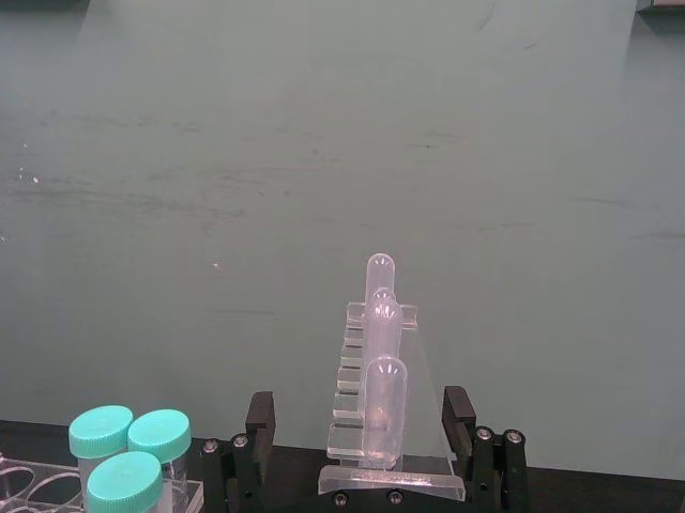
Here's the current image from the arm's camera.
Q: I need to know: is pixel 85,202 over 50 inches from the camera?
A: no
Q: Depth reading at pixel 87,33? Say it as you would aloud.
A: twenty-six inches
Q: How far is pixel 107,30 to pixel 355,124? Say it as you would aloud.
A: sixteen inches
Q: Straight-line distance, pixel 87,33 to pixel 411,175? Say it as you would aloud.
A: twenty-two inches
Q: Estimate the camera's range to pixel 355,124. Say it as you would aloud.
A: twenty-six inches
